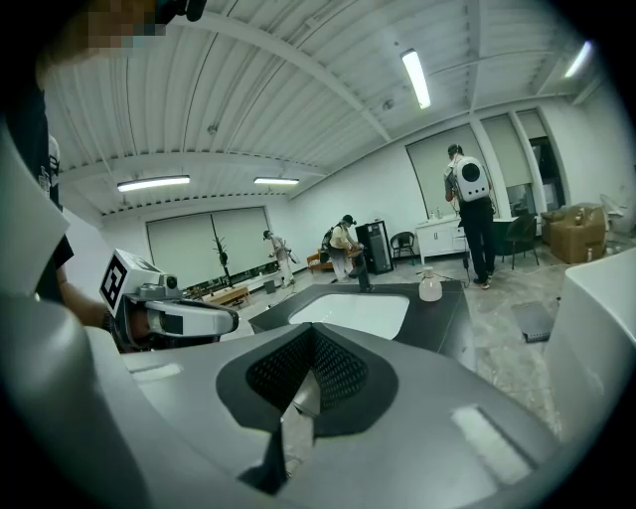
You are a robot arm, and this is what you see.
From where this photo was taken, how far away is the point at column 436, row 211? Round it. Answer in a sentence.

Relative to the camera, the point at column 436, row 211 sits at a depth of 264 centimetres.

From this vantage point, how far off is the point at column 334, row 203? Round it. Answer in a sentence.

Looking through the camera, the point at column 334, row 203 is about 416 centimetres away.

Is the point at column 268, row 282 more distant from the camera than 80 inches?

yep

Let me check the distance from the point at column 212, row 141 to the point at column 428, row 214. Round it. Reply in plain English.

Straight-line distance, the point at column 212, row 141 to the point at column 428, row 214: 420 centimetres.

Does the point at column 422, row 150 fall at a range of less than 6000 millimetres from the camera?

yep

